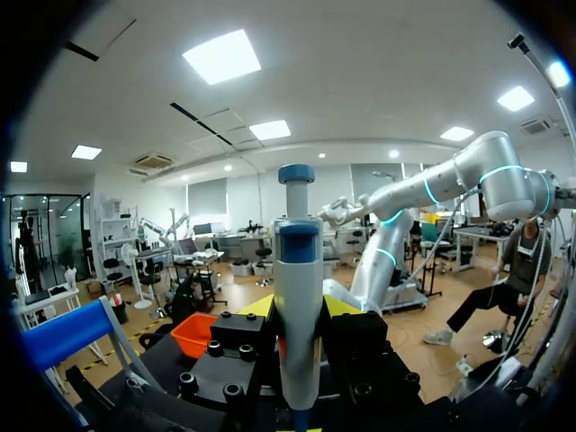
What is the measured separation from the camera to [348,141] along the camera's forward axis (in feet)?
11.35

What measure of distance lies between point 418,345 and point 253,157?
4285mm

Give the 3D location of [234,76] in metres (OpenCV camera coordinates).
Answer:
(-0.619, -1.477, 1.384)

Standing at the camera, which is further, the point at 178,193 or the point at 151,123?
the point at 178,193

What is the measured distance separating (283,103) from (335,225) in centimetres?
173.8

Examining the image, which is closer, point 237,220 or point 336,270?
point 336,270

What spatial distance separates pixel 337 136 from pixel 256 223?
3.14 m

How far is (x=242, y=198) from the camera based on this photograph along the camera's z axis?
5.22 meters

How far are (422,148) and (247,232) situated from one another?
464.0cm

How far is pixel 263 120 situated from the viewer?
2.55 m

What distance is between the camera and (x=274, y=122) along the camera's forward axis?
8.532 feet

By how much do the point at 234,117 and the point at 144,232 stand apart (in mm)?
2179

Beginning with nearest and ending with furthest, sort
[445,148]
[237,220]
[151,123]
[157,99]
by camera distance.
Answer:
[157,99] < [151,123] < [445,148] < [237,220]

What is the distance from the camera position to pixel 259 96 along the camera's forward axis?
6.279 feet

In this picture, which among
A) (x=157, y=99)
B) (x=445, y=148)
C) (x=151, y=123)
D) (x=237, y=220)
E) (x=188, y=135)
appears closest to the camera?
(x=157, y=99)

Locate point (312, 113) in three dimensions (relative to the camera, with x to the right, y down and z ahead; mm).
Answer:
(229, -1645, 2472)

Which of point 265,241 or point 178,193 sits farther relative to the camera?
point 178,193

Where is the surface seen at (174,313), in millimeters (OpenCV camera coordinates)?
(-696, 500, 834)

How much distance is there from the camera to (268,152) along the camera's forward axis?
3.73m

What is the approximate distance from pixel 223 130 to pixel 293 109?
3.893 feet

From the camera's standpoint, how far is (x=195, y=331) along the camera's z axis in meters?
0.53

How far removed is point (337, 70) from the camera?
4.858 ft

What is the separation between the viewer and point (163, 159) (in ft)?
10.29
